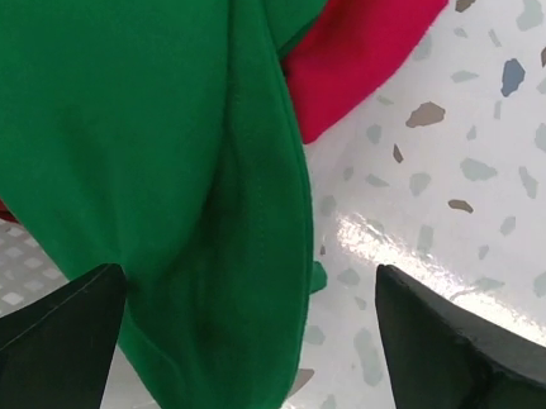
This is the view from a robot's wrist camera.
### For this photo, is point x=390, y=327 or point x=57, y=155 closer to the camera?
Point x=390, y=327

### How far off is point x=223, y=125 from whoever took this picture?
About 15.4 centimeters

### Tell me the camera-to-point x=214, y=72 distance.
About 14.1 centimeters

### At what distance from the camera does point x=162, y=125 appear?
About 14.6 centimeters

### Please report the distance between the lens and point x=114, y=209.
About 16.0 centimeters

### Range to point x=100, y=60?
About 14.9 centimeters

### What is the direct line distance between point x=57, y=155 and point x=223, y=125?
About 6.2 centimeters

